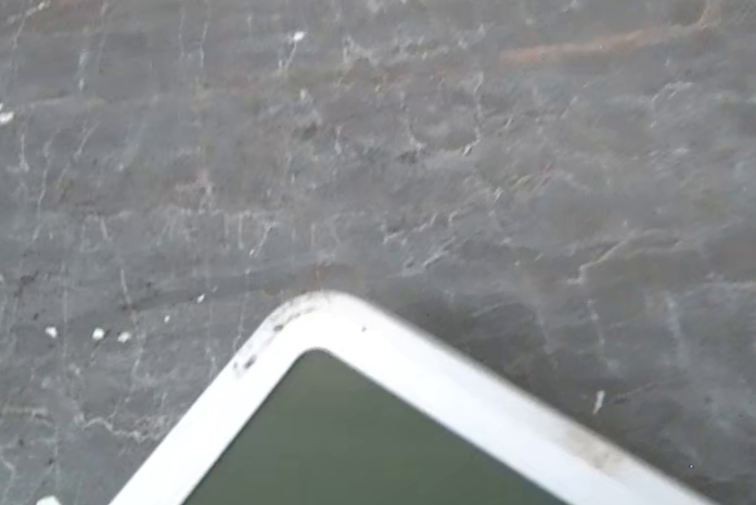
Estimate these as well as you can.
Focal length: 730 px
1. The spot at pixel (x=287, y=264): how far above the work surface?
0.0 cm
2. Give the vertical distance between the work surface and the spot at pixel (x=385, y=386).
4.8 cm
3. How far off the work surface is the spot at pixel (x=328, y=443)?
4.7 cm
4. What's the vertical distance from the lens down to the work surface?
16.6 cm
